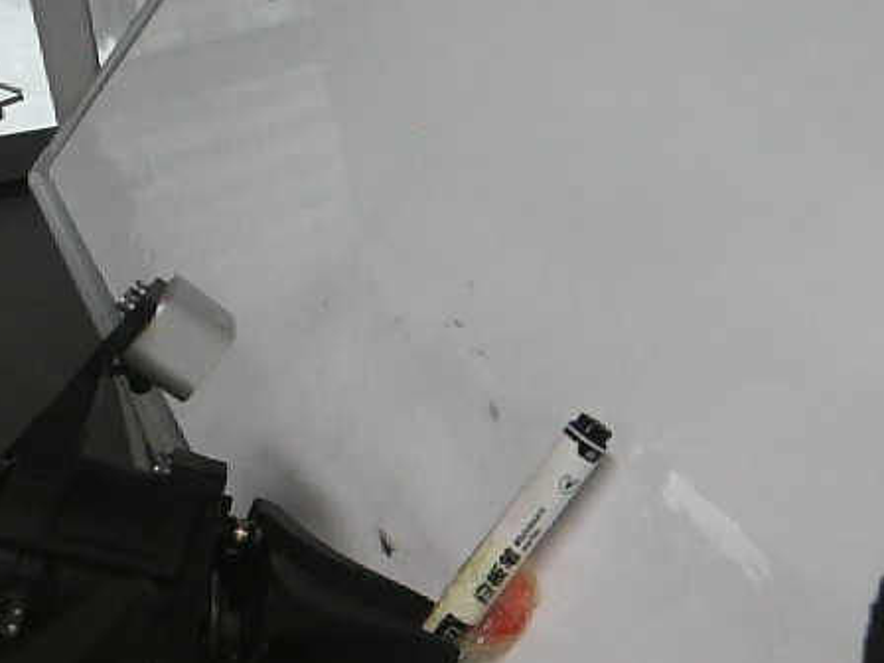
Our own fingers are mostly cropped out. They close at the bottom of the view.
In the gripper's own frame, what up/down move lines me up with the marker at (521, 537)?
down 8.5 cm
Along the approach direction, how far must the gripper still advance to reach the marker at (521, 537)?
~17.7 cm
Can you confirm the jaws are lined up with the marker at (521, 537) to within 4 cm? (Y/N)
N
